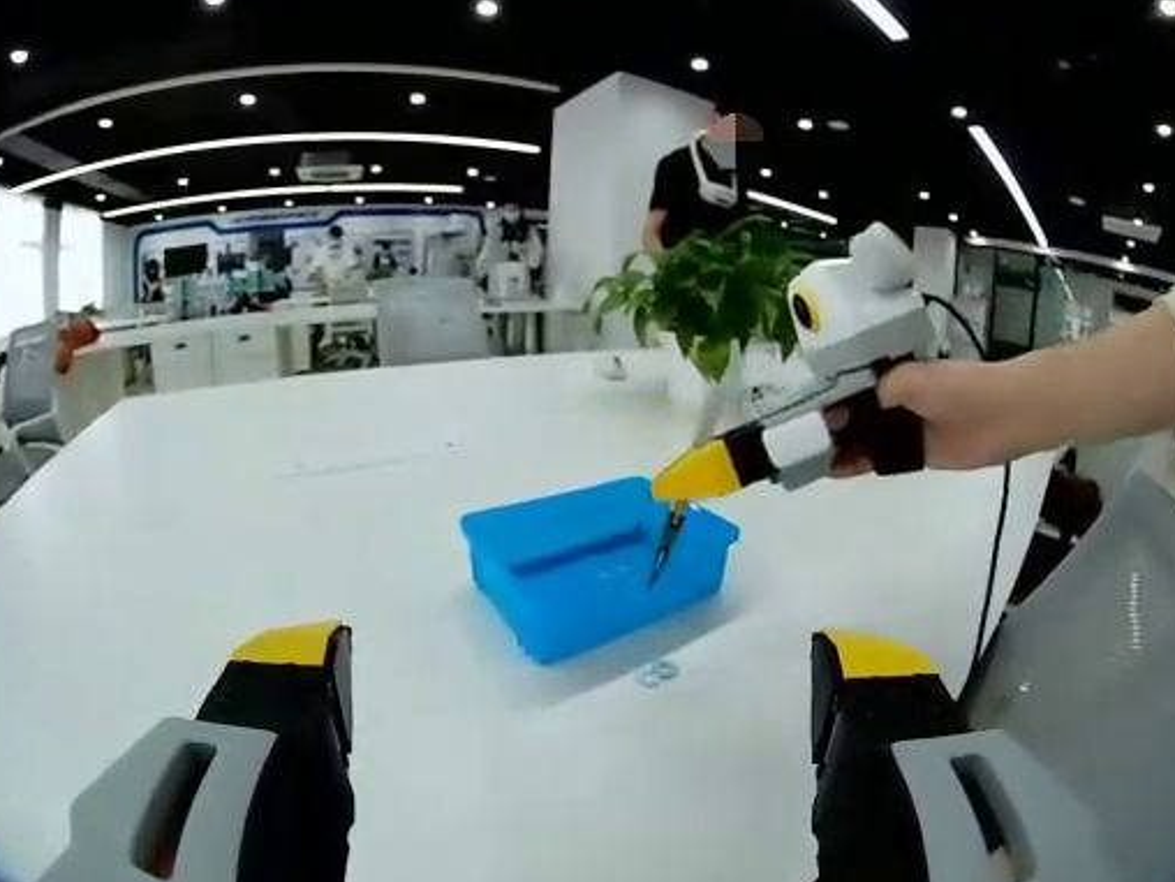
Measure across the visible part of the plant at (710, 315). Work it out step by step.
Actual size ≈ 22.0 cm
Edges: (686, 239), (727, 370)
Apparent size = sqrt((727 - 686)^2 + (370 - 239)^2) = 137 px
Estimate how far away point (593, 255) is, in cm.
327.5
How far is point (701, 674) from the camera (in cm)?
25.4
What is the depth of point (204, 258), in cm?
389.3
